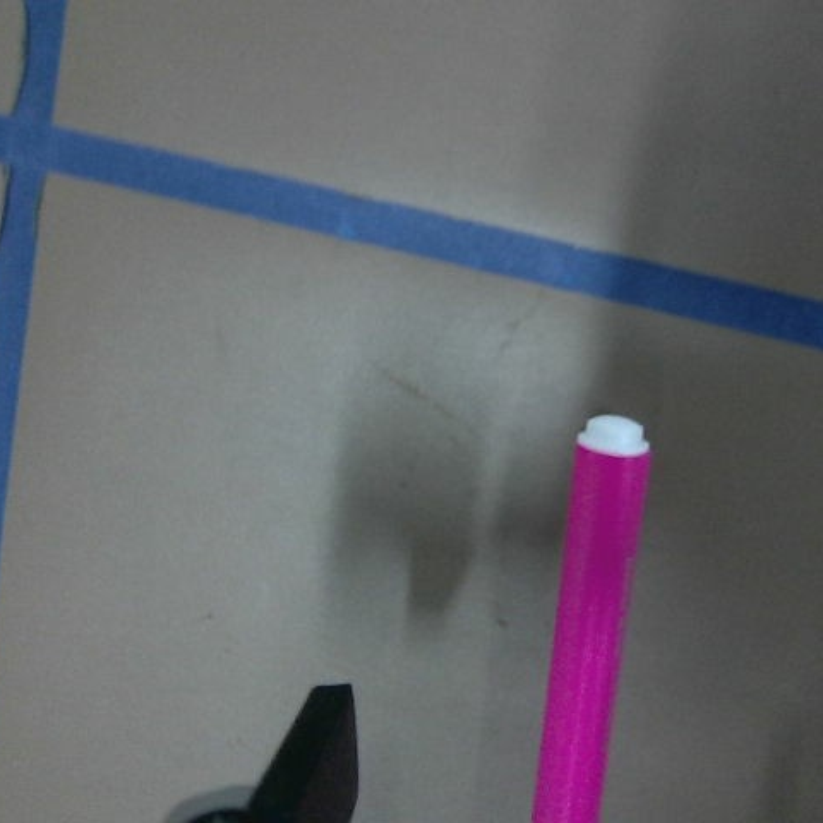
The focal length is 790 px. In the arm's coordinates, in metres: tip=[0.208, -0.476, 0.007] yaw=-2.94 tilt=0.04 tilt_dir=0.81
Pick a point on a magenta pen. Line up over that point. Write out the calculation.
Magenta pen: at (612, 446)
Going straight down, the gripper lands at: (590, 668)
Gap right in the picture ≈ 0.005 m
Gap up in the picture ≈ 0.050 m
Picture right, in the arm's axes = (cos(yaw), sin(yaw)) = (cos(-2.94), sin(-2.94)) = (-0.980, -0.200)
Picture up, in the arm's axes = (-sin(yaw), cos(yaw)) = (0.200, -0.980)
Move = gap right * picture right + gap up * picture up = 0.005 * (-0.980, -0.200) + 0.050 * (0.200, -0.980) = (0.005, -0.050) m
Target = tip + move = (0.208, -0.476) + (0.005, -0.050) = (0.213, -0.526) m
Distance to move = sqrt(0.005^2 + (-0.050)^2) = 0.050 m
Lined up before the move (within 0.02 m)? 0.050 >= 0.02, so no
